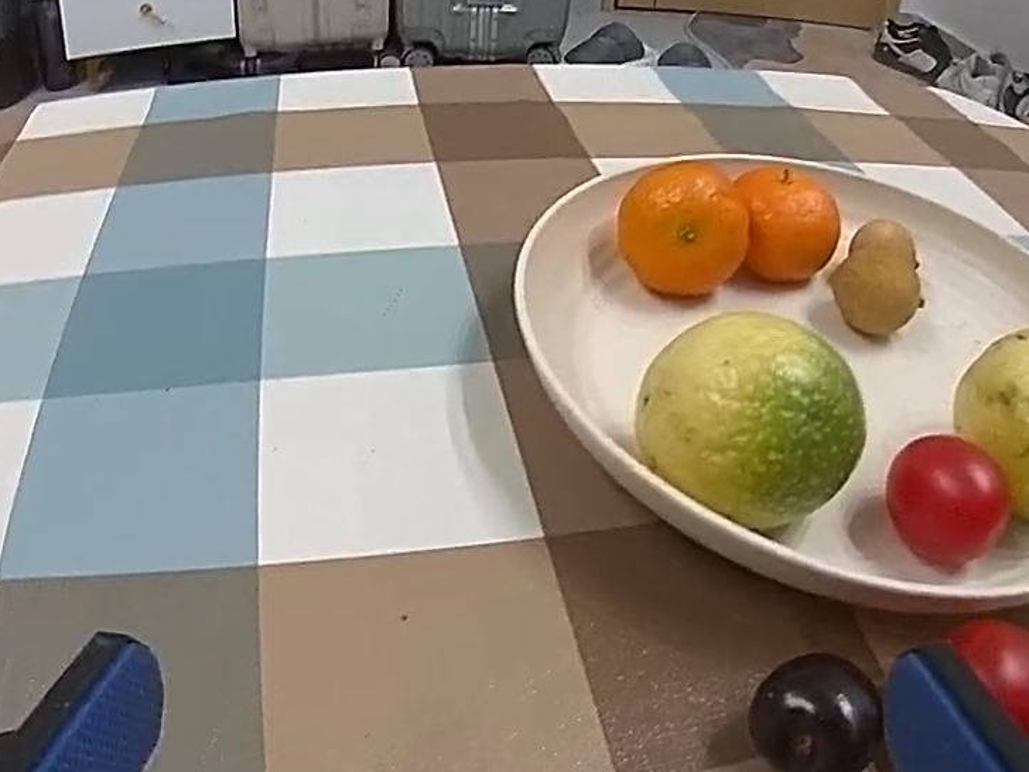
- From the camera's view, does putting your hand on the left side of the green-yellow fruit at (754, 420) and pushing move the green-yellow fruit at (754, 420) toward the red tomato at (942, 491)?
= yes
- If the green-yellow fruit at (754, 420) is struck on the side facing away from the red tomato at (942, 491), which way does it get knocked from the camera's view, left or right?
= right
